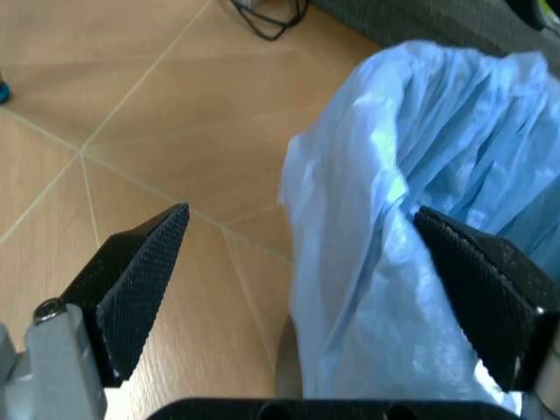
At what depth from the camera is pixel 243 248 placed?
35.8cm

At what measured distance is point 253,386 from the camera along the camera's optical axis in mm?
290

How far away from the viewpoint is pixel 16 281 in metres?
0.271

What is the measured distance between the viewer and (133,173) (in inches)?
14.20

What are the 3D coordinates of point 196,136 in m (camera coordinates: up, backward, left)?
(0.083, -0.418, 0.121)

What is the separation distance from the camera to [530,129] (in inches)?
6.40

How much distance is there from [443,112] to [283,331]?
235mm

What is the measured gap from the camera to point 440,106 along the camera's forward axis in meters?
0.164

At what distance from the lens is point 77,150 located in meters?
0.352

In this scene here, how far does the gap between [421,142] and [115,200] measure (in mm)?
328

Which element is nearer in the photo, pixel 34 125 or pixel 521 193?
pixel 521 193

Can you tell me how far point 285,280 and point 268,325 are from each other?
0.050 meters

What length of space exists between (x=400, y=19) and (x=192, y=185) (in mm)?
623

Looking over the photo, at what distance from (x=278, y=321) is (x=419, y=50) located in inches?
9.88

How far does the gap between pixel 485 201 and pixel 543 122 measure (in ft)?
0.153

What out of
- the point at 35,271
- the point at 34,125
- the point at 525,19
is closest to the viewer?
the point at 35,271

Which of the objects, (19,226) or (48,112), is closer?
(19,226)

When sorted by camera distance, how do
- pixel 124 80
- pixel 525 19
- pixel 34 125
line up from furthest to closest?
pixel 525 19 > pixel 124 80 > pixel 34 125

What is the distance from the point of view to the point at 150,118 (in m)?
0.409

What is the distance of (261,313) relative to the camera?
1.071 feet

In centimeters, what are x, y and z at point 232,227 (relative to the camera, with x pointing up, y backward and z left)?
(-1.5, -36.6, 6.0)

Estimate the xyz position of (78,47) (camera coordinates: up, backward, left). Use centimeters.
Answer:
(19.1, -43.2, 30.9)

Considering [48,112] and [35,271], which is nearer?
[35,271]
